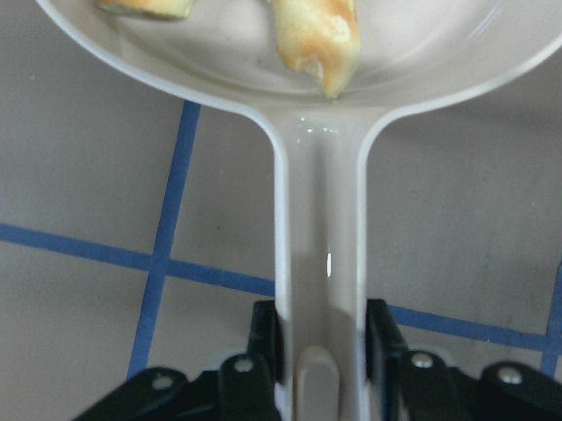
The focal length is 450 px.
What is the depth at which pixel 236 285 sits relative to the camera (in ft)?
0.863

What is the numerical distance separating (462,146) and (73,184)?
22.8cm

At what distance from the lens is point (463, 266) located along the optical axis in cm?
26.7

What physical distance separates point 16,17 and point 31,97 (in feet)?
0.152

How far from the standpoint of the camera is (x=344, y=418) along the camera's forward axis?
0.497ft

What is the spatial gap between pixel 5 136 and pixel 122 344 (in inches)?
5.39

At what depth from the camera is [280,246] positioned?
5.84 inches

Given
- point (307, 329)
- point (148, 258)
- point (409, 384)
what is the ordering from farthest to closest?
point (148, 258), point (307, 329), point (409, 384)

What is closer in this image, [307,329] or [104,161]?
[307,329]

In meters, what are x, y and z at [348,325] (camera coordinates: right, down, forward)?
(0.022, 0.038, 0.148)

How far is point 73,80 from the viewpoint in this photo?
10.36 inches

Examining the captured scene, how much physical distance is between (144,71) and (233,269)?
136 mm

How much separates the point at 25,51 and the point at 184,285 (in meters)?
0.162

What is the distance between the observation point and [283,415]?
14.6 centimetres

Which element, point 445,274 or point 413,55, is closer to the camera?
point 413,55

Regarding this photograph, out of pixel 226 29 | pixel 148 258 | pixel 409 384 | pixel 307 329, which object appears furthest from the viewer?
pixel 148 258

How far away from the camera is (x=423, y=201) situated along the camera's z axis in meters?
0.267

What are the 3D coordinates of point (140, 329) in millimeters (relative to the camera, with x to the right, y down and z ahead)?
(-81, 68, 261)

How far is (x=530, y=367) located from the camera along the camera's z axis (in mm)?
105

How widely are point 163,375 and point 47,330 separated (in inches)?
7.43

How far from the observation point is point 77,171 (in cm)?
26.2

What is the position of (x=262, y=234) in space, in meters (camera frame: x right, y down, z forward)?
(-0.011, 0.014, 0.264)

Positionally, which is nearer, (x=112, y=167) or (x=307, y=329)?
(x=307, y=329)
